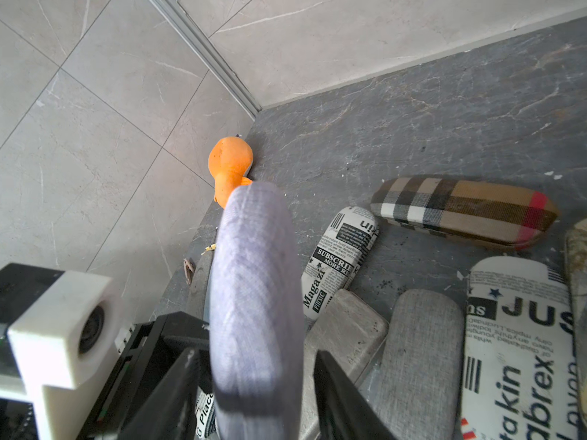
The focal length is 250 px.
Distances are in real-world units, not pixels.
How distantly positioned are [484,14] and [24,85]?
32.20 inches

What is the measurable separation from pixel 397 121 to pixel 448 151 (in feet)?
0.340

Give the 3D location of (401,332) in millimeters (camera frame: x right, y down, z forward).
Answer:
(103, 103, 260)

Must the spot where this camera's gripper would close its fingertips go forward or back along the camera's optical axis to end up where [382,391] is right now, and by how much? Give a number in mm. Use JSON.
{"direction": "forward", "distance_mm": 154}

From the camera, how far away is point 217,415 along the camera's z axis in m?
0.074

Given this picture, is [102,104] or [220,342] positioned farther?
[102,104]

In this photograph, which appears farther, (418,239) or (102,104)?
(102,104)

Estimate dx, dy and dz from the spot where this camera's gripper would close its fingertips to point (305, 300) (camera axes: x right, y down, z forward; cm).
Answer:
(2.7, 5.1, 24.7)

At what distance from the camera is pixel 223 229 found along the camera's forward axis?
0.080m

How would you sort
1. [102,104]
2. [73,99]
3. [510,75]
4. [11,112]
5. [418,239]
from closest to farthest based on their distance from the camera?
[418,239] → [510,75] → [11,112] → [73,99] → [102,104]

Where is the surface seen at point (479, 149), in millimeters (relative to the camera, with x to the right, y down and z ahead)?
(224, -81, 339)

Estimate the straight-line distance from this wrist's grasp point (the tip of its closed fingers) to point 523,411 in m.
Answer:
0.218

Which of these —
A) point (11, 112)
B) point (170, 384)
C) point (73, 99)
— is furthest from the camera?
point (73, 99)

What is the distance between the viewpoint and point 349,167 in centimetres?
45.0

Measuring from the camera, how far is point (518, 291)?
0.762 ft

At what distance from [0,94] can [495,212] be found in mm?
803

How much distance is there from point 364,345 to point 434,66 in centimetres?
42.4

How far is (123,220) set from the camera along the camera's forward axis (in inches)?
23.15

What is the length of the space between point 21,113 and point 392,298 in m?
0.738

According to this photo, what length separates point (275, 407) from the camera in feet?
0.232

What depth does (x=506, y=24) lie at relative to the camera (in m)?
0.398

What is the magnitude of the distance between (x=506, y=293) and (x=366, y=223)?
0.479 ft

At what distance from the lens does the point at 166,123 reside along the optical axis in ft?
2.091

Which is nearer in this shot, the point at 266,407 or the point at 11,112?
the point at 266,407

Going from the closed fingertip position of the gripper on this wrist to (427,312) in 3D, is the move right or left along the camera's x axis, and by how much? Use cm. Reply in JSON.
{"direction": "right", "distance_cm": 13.8}

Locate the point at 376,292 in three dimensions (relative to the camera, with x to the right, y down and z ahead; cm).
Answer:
(10.1, 8.5, 32.7)

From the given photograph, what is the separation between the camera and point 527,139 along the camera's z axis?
0.315m
